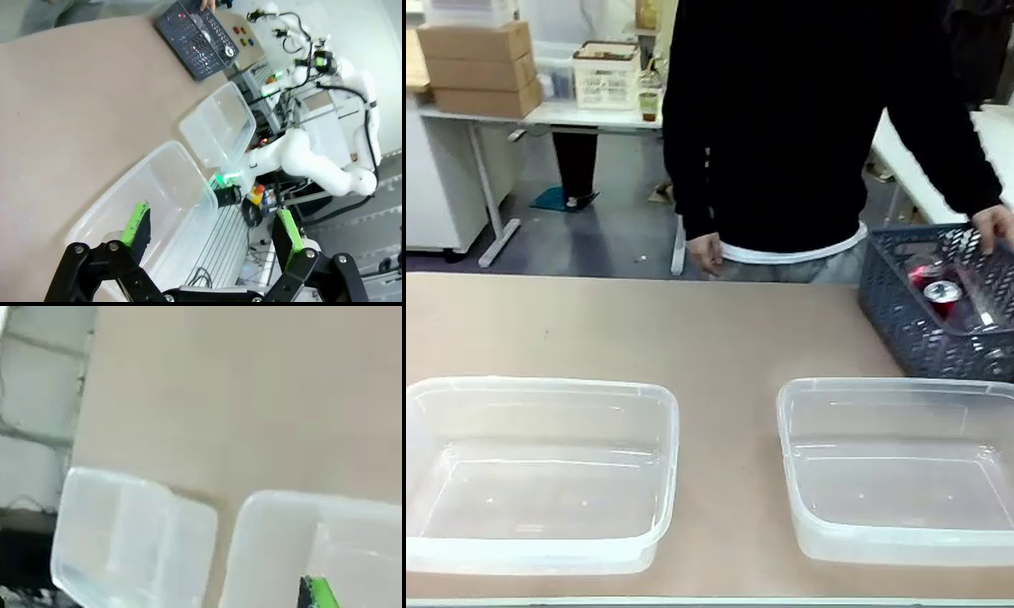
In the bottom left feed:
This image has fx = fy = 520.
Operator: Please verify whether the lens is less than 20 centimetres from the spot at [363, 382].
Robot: No.
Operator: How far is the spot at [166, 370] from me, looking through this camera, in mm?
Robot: 882 millimetres.
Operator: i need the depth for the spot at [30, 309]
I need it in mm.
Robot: 3147 millimetres.
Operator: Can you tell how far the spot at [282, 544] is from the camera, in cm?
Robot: 59.0 centimetres.
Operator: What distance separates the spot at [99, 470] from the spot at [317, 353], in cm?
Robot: 54.0 centimetres.
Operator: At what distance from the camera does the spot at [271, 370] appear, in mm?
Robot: 677 millimetres.
